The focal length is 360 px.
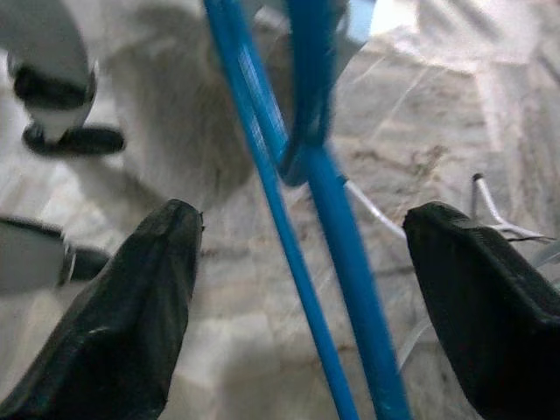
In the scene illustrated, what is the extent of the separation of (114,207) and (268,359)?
0.486 meters

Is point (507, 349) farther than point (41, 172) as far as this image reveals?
No

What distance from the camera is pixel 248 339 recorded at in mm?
815

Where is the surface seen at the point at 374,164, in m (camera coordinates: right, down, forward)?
(0.273, -0.126, 1.021)

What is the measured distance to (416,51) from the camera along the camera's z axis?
3.843 ft

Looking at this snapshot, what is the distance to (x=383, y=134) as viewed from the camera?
1.052 metres

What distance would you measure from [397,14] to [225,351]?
1150 mm

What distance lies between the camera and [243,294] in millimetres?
826

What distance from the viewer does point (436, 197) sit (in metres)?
1.085

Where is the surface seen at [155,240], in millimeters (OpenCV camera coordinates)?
(-25, 7, 72)

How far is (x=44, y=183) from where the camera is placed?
73.5 centimetres

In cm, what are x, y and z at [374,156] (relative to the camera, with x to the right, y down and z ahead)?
(27.4, -14.9, 102.6)

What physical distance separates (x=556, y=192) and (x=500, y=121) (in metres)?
0.341

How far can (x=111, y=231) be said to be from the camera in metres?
0.754

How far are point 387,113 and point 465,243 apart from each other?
1.078 meters

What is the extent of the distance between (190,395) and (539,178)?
1336 millimetres

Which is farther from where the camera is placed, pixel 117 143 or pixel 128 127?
pixel 128 127

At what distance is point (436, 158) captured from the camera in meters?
1.109

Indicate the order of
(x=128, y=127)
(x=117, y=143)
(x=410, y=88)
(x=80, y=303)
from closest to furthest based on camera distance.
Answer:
(x=80, y=303), (x=117, y=143), (x=128, y=127), (x=410, y=88)

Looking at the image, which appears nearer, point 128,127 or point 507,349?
point 507,349

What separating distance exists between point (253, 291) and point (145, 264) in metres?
0.791

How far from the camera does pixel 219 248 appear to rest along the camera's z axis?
0.824 meters

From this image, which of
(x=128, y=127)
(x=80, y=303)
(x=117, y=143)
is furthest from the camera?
(x=128, y=127)
